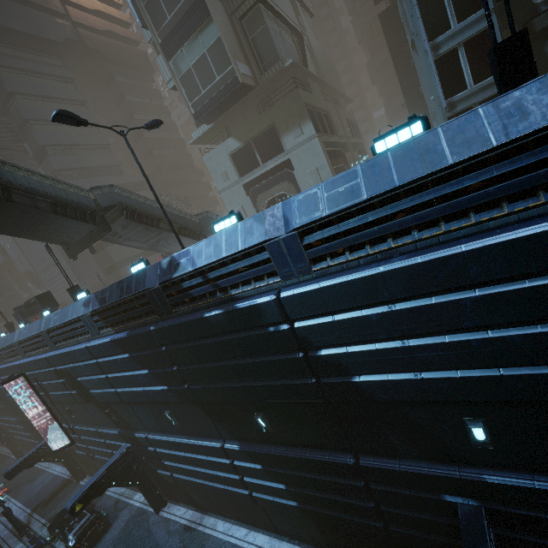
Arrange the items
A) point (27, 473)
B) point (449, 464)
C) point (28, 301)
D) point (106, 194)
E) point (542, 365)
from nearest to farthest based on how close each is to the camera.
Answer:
point (542, 365)
point (449, 464)
point (106, 194)
point (28, 301)
point (27, 473)

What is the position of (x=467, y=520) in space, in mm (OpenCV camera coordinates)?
(4914, 6264, 6973)

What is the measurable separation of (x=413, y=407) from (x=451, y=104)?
636 inches

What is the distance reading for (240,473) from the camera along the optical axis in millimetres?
12055

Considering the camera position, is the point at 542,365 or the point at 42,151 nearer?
the point at 542,365

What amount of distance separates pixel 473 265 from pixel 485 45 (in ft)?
51.5

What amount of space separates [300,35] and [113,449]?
4077 centimetres

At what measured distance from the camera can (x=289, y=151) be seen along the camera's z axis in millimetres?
24922

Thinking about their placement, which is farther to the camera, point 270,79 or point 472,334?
point 270,79

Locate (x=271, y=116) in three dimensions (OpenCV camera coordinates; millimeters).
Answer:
(-192, -14076, 24547)

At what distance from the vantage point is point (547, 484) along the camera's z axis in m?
6.20

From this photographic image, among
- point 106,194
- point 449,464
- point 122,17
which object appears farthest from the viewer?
point 122,17

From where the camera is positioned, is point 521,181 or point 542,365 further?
point 542,365

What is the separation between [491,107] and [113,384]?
17694mm

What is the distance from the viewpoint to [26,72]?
3275 centimetres

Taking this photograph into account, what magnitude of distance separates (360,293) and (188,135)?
255 ft

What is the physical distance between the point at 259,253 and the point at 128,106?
50029mm

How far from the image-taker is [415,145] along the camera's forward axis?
18.3ft

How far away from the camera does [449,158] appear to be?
16.8 ft

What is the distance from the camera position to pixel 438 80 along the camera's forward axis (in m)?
14.6

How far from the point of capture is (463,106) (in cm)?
1472

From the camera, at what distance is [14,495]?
26672 mm

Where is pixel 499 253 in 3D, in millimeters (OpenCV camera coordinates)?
(4005, -357, 4863)
